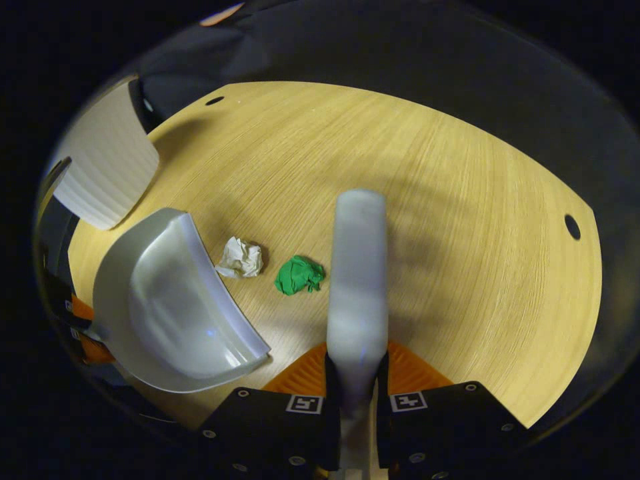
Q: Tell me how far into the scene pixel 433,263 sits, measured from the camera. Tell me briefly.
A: Looking through the camera, pixel 433,263 is about 17.8 cm away.
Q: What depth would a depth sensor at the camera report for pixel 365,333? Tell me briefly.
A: From the lens, pixel 365,333 is about 10.4 cm away.
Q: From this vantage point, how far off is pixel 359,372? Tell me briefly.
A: Pixel 359,372 is at a depth of 9.8 cm.
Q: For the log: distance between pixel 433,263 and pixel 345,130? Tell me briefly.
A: The real-world distance between pixel 433,263 and pixel 345,130 is approximately 23.2 cm.
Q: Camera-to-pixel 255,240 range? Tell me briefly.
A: Pixel 255,240 sits 20.4 cm from the camera.
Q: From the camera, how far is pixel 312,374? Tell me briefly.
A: In camera coordinates, pixel 312,374 has a depth of 9.3 cm.
